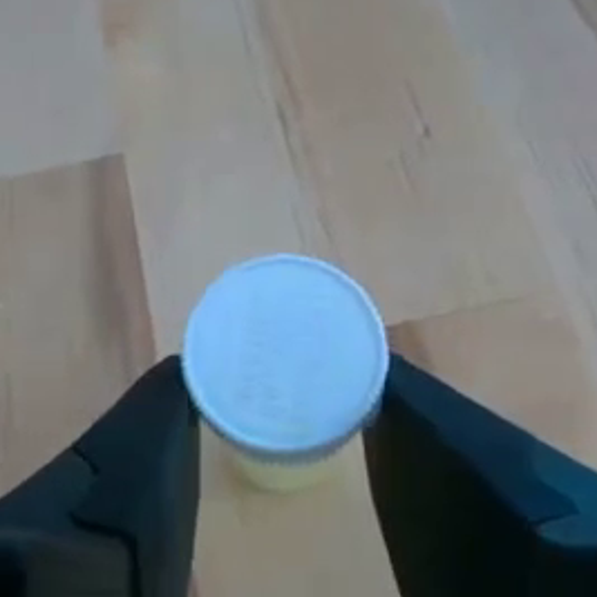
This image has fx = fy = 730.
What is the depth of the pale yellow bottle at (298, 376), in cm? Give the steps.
True size ≈ 2.6 cm
Opposite edges: (207, 286), (356, 434)
Apparent size = √((356 - 207)² + (434 - 286)²) = 210 px
Distance from the camera = focal length · true size / apparent size = 730 · 2.6 / 210 = 9.0 cm
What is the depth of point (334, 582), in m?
0.14
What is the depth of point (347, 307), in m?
0.09
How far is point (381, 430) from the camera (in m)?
0.09
